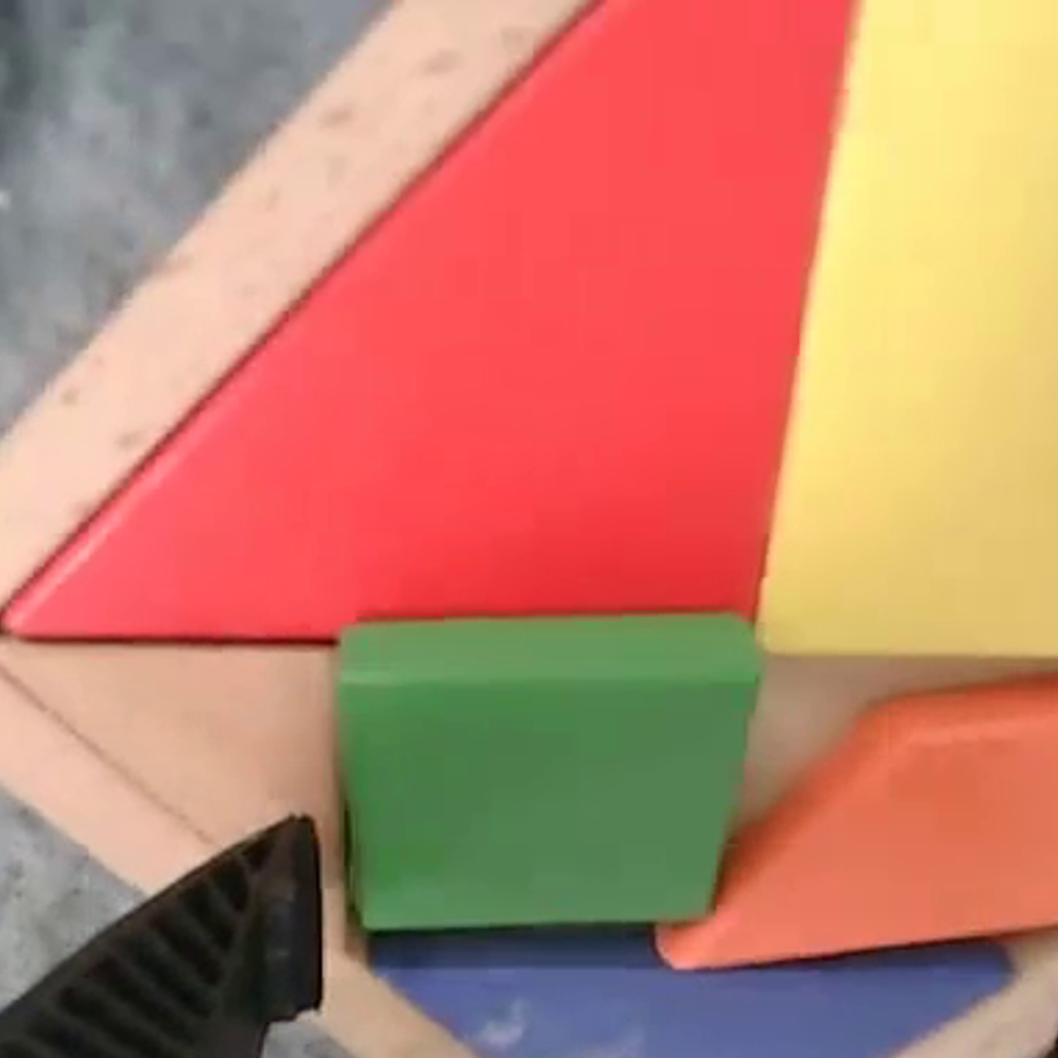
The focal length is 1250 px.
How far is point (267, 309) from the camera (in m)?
0.109
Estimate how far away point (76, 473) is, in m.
0.115
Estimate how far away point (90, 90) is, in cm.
10.6
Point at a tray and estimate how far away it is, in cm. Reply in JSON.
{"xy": [181, 309], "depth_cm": 10.9}
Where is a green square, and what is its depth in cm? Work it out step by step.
Pixel: (545, 770)
Endpoints: (341, 778), (740, 765)
Size in pixels = √((740 − 341)² + (778 − 765)²) = 399 px
Real size ≈ 3.9 cm
Depth = focal length × real size ÷ size in pixels = 1250 × 3.9 ÷ 399 = 12.2 cm
